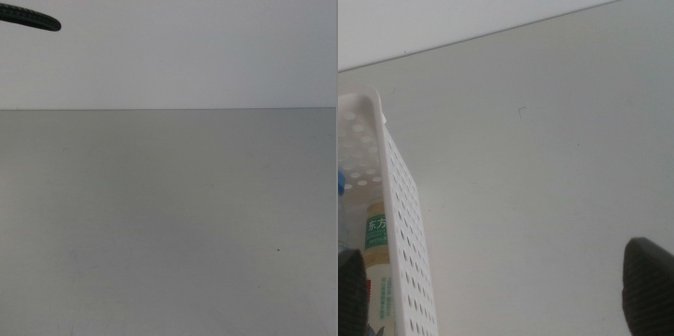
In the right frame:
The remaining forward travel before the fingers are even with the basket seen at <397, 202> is 6.2 in.
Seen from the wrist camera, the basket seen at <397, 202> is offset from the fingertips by 2.5 in to the left.
